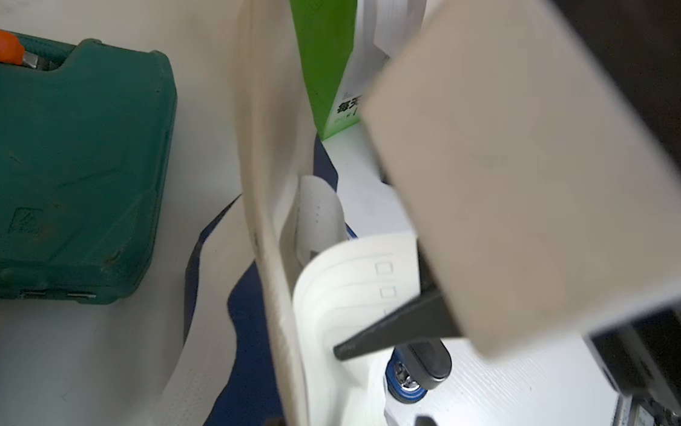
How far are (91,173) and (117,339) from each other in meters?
0.112

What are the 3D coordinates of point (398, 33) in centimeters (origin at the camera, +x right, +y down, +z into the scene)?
(4.9, -14.0, 33.3)

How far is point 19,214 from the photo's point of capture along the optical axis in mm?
260

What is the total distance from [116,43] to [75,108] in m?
0.137

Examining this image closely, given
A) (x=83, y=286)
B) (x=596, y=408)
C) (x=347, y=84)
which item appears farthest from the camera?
(x=596, y=408)

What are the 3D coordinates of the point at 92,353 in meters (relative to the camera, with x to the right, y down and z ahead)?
(-0.172, 0.092, 0.289)

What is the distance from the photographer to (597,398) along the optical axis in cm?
40.7

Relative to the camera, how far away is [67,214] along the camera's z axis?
0.269 m

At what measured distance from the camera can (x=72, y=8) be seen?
0.402 metres

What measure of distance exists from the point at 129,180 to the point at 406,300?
0.787ft

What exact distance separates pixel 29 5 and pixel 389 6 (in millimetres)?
342

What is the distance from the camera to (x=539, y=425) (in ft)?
1.230

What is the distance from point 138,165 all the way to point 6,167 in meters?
0.076

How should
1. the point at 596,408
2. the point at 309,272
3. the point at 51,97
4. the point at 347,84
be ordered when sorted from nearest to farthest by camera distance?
the point at 309,272 < the point at 51,97 < the point at 347,84 < the point at 596,408

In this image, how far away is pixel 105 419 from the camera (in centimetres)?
27.7

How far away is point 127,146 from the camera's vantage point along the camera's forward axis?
29.9 centimetres

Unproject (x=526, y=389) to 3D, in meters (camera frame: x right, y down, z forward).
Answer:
(0.179, 0.158, 0.386)

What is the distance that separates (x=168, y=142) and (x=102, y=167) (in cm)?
6.0

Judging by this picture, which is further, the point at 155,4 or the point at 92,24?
the point at 155,4

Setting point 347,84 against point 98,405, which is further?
point 347,84

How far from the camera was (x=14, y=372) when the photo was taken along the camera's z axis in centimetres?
27.3

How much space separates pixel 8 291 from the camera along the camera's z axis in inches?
10.31

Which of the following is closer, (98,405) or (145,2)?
(98,405)
